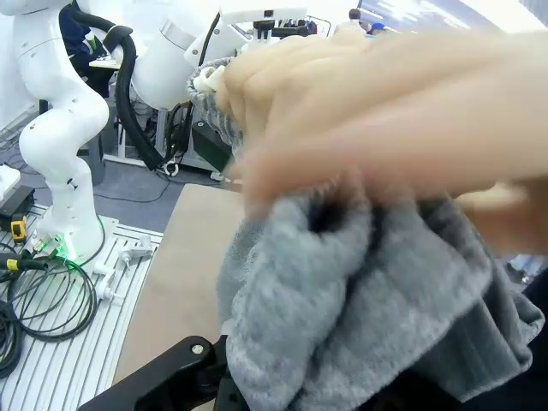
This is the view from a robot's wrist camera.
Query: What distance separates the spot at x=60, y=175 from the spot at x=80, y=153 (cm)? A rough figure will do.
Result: About 187 cm
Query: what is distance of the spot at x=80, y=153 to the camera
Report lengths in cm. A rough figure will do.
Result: About 204 cm
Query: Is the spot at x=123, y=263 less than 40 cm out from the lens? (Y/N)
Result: N
